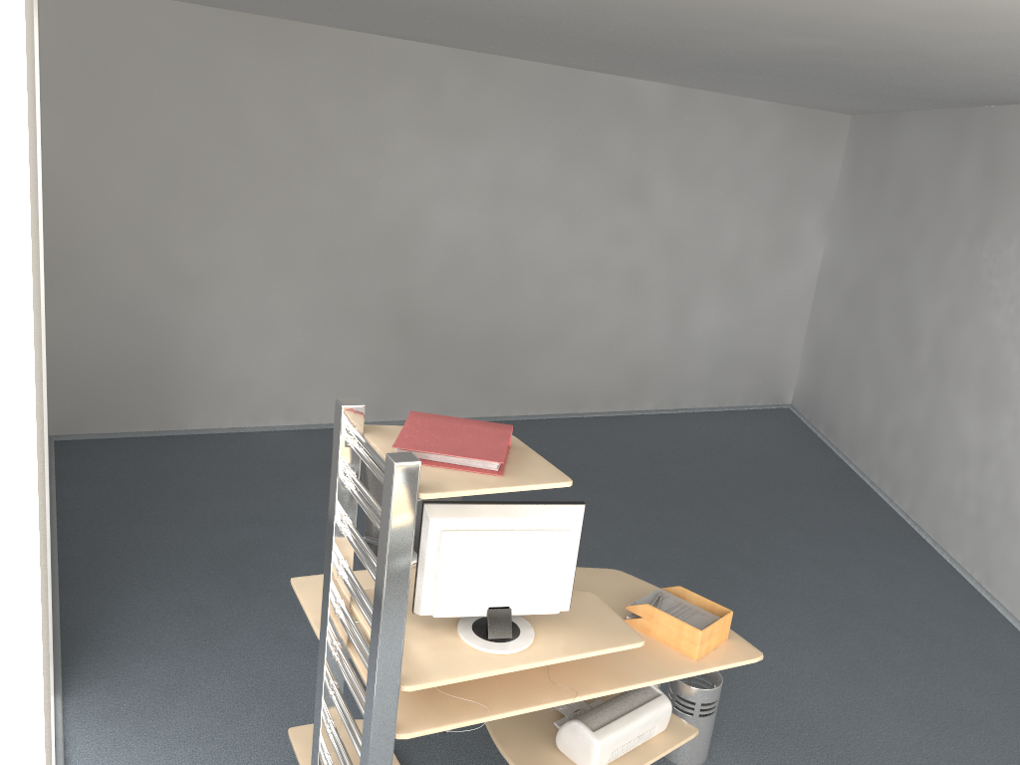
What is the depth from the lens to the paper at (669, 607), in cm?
322.0
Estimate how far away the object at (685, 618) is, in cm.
321.5
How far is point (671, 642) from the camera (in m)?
3.200
